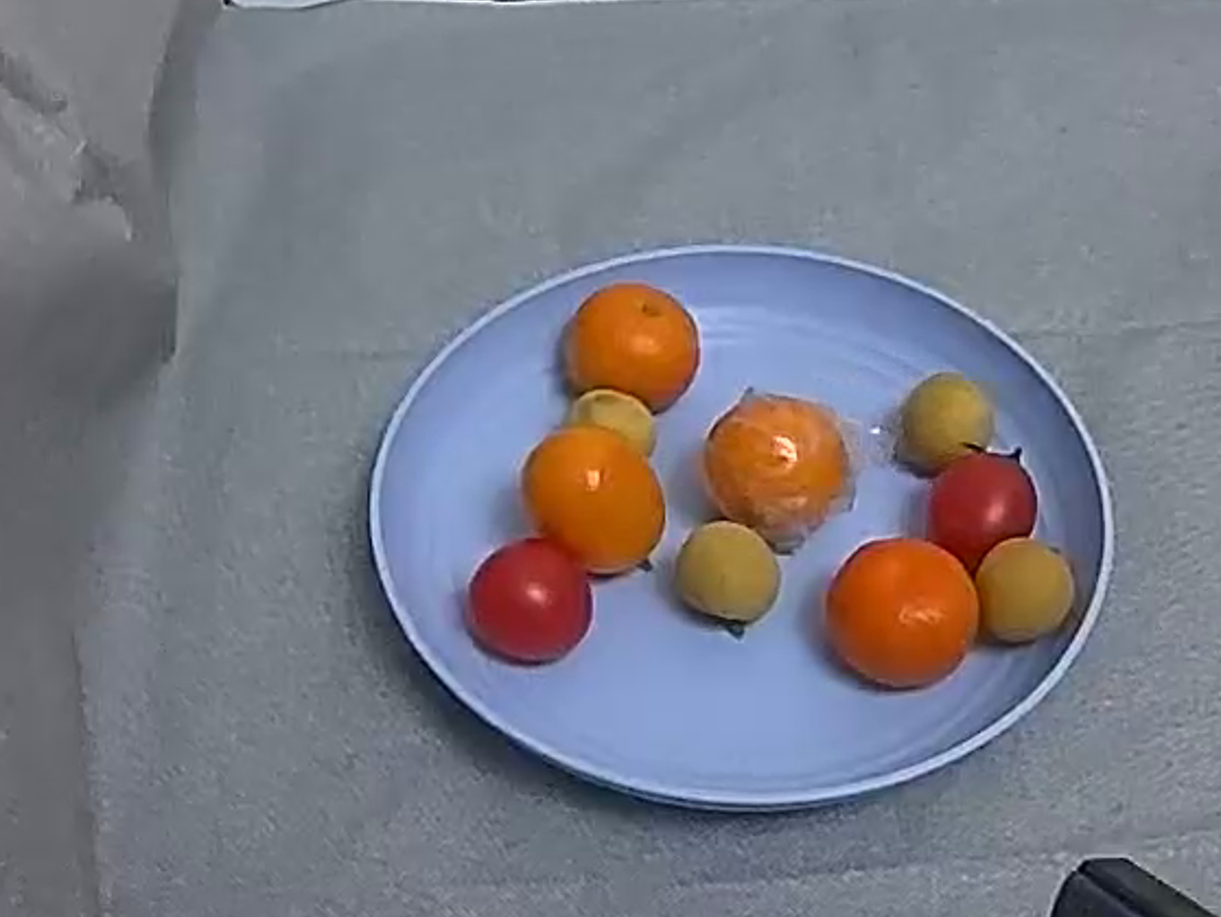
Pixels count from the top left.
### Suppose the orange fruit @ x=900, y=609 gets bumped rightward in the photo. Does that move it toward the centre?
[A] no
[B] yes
A

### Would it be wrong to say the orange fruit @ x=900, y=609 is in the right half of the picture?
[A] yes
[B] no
B

